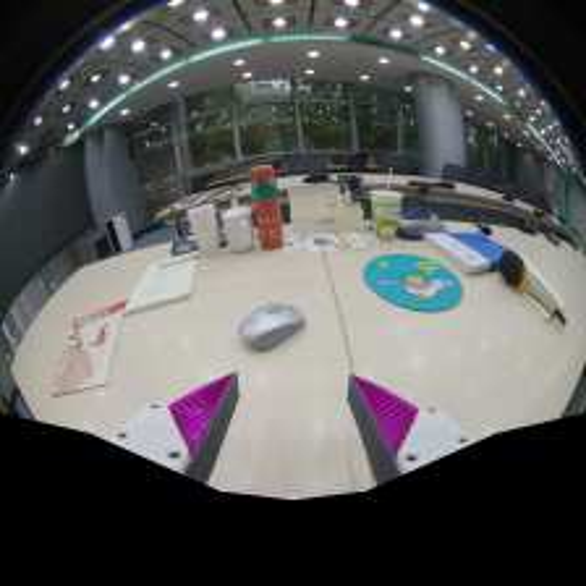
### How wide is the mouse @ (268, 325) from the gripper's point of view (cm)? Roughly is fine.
Maybe 5 centimetres.

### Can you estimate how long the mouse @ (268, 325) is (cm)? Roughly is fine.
9 centimetres.

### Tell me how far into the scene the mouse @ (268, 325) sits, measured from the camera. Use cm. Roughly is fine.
Approximately 31 centimetres.

